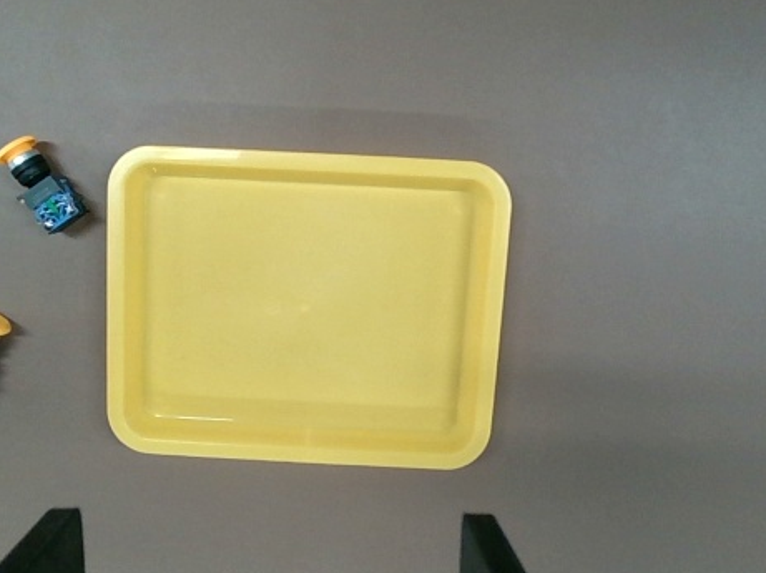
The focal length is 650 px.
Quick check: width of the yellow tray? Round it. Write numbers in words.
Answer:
Thirty-four centimetres
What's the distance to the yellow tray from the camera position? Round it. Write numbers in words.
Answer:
Fifty-seven centimetres
